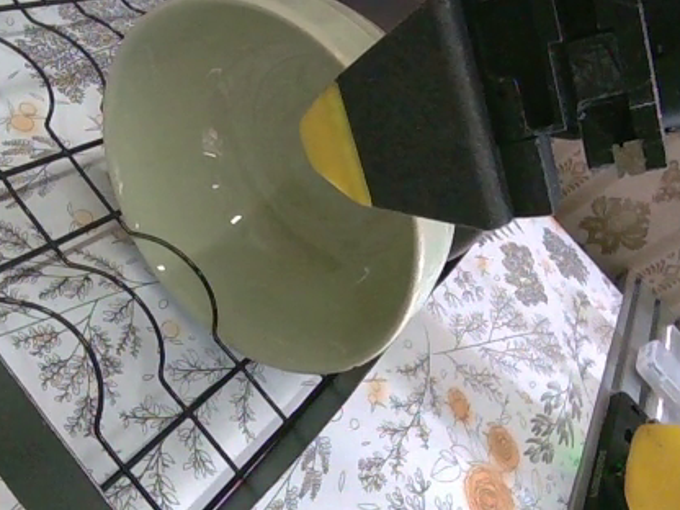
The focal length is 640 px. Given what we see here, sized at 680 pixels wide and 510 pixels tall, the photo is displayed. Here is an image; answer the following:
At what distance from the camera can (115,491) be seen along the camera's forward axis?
246 millimetres

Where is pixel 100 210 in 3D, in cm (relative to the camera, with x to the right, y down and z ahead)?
(-12.0, -2.3, 31.1)

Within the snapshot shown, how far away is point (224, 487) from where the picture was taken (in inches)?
10.81

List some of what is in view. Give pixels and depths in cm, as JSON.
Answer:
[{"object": "bowl", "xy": [254, 164], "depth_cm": 28.0}]

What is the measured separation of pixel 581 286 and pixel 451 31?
50.4 centimetres

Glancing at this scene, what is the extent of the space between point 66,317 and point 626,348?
498 mm

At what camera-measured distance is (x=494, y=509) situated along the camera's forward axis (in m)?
0.375

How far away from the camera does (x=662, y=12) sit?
16.3cm

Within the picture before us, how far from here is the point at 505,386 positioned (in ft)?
1.461

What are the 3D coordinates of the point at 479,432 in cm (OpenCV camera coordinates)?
(8.5, 10.9, 40.3)

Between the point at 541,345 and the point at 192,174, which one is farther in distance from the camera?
the point at 541,345

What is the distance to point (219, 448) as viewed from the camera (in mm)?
283

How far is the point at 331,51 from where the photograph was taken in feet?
0.610

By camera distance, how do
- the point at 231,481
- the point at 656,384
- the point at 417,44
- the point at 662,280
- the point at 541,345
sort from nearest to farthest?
1. the point at 417,44
2. the point at 231,481
3. the point at 541,345
4. the point at 656,384
5. the point at 662,280

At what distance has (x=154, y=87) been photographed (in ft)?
0.839

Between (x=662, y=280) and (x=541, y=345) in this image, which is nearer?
(x=541, y=345)

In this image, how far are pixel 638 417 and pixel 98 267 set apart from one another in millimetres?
425

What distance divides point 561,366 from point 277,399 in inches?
10.80
